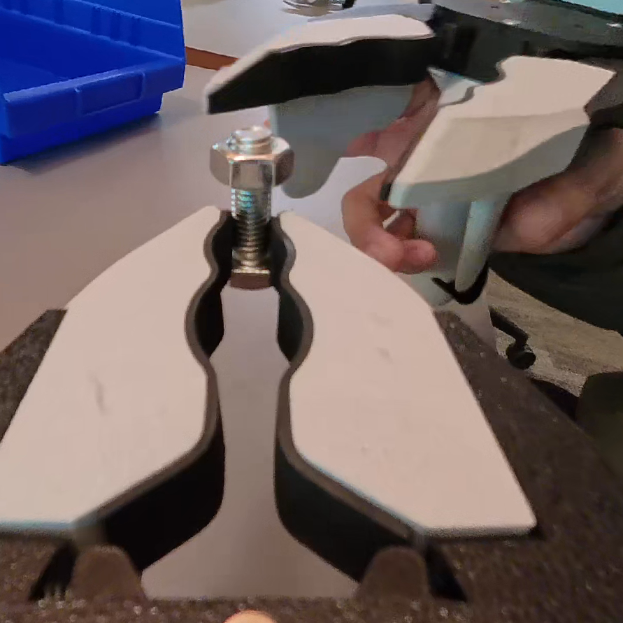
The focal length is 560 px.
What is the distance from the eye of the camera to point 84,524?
0.205ft

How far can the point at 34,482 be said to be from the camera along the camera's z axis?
2.59 inches

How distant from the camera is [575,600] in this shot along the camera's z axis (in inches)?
2.44

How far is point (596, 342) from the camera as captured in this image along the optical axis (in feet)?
5.654

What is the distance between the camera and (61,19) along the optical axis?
1.653ft

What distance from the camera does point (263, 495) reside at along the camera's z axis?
209mm

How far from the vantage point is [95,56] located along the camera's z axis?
1.668ft

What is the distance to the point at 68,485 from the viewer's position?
0.066 meters

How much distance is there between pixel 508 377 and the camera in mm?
87
